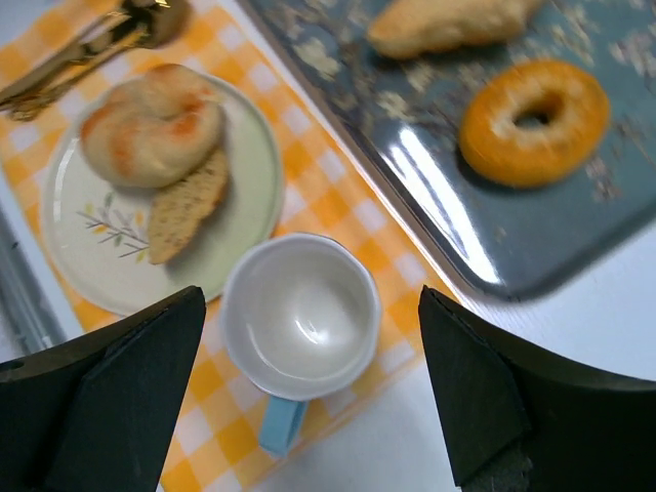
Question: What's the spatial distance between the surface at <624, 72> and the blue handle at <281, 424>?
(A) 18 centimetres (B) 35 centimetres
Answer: (B)

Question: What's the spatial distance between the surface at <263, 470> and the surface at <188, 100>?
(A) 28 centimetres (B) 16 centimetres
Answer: (A)

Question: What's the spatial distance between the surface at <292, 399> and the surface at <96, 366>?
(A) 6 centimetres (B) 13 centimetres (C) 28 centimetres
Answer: (B)

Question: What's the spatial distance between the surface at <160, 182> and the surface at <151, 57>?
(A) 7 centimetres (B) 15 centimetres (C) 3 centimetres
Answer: (B)

